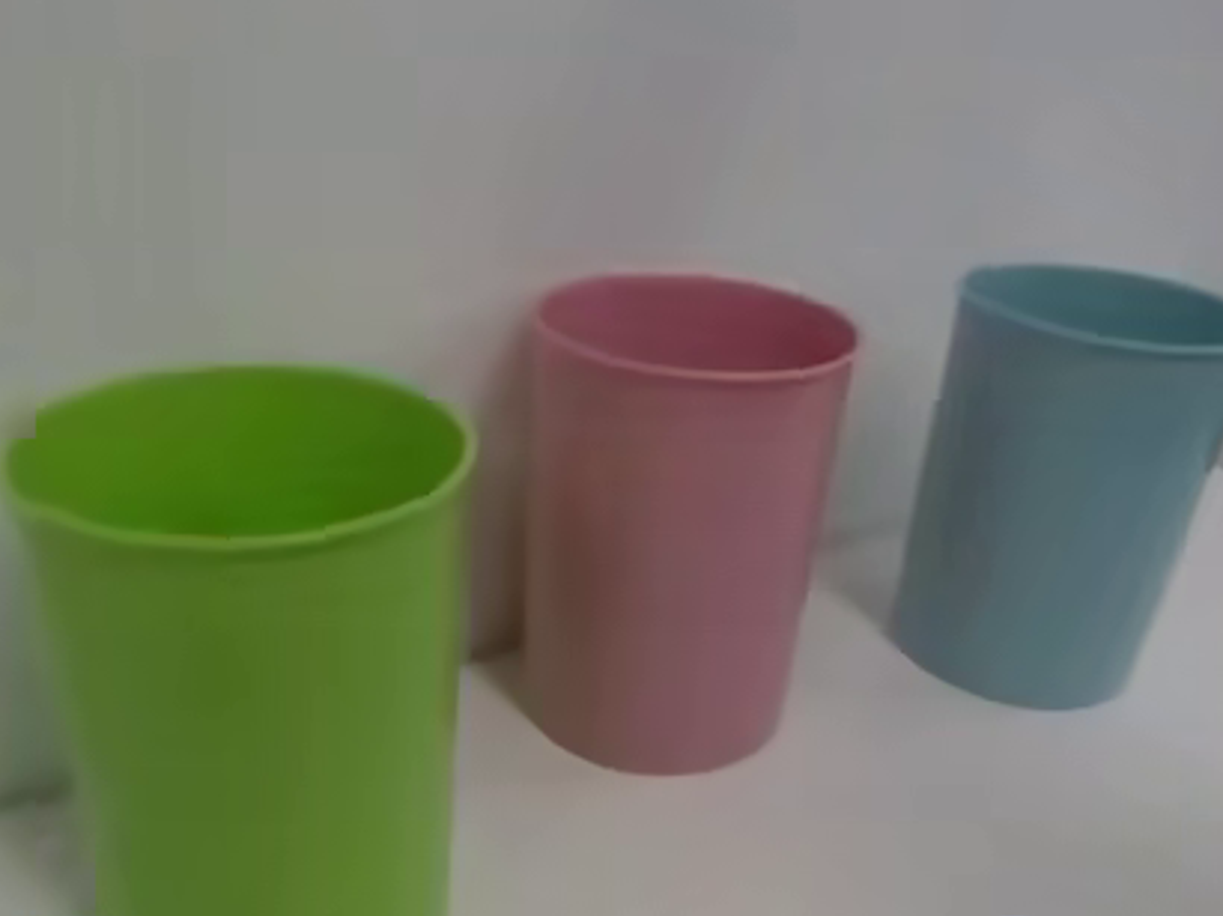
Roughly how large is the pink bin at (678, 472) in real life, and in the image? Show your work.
Real size ≈ 26.7 cm
Endpoints: (682, 769), (698, 277)
Apparent size = √((698 - 682)² + (769 - 277)²) = 492 px
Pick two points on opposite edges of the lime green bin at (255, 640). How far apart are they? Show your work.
Real size ≈ 14.1 cm
Endpoints: (61, 698), (454, 698)
Apparent size = 454 - 61 = 393 px
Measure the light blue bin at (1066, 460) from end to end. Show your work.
Real size ≈ 27.3 cm
Endpoints: (1027, 706), (1120, 271)
Apparent size = √((1120 - 1027)² + (706 - 271)²) = 445 px
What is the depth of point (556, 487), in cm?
57.0
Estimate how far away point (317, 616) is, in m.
0.37
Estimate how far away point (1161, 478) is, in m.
0.62
